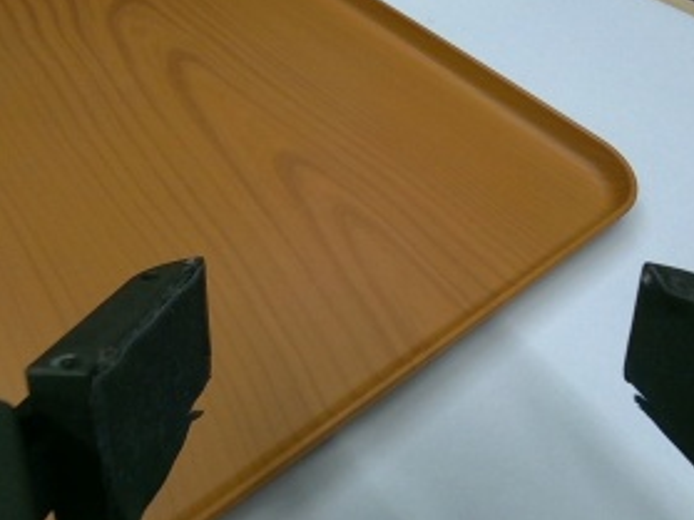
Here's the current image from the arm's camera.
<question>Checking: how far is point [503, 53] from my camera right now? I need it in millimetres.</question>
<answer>Approx. 320 millimetres</answer>
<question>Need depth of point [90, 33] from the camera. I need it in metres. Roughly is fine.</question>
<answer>Approx. 0.29 metres</answer>
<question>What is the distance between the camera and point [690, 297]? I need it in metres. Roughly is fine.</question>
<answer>Approx. 0.08 metres</answer>
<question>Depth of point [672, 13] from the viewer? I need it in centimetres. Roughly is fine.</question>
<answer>Approx. 37 centimetres</answer>
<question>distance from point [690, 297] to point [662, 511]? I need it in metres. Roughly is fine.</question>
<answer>Approx. 0.11 metres</answer>
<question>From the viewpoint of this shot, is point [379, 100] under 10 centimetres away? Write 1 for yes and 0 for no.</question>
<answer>0</answer>
